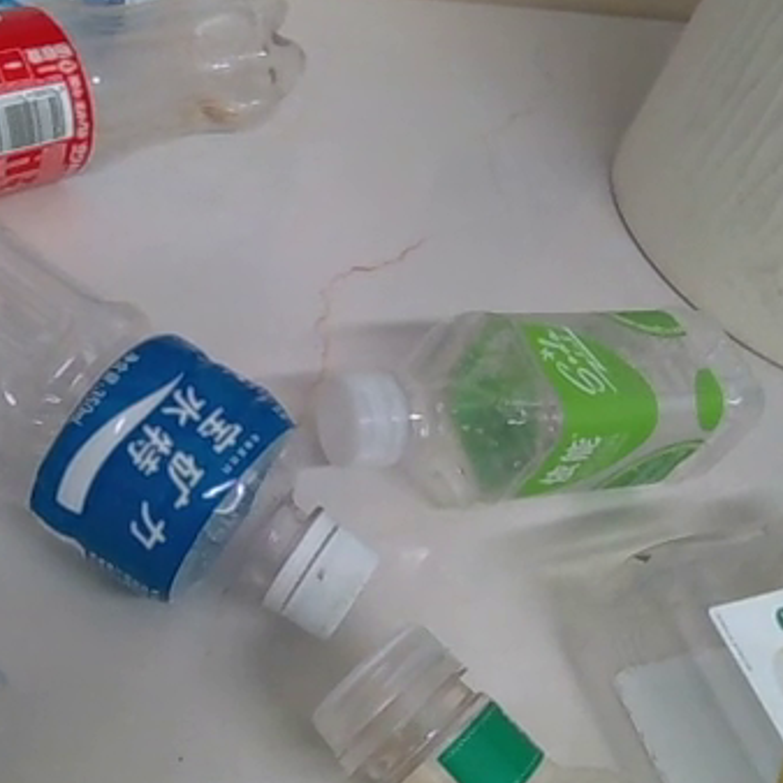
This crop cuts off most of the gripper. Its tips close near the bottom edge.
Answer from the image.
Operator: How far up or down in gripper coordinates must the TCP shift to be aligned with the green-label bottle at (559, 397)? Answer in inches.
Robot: down: 1.7 in
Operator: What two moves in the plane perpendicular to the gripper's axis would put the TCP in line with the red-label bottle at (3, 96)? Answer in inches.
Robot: left: 4.2 in and up: 1.7 in
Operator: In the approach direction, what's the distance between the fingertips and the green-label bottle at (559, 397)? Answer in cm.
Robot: approx. 20.3 cm
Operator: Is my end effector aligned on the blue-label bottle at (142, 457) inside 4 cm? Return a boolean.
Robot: false
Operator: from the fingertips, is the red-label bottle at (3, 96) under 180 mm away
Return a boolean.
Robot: false
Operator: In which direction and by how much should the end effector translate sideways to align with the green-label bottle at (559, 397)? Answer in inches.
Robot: right: 3.1 in
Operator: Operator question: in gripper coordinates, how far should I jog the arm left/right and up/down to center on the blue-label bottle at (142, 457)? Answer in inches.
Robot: left: 1.7 in and down: 1.3 in
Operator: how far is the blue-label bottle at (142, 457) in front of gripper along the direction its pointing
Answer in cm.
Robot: approx. 13.8 cm
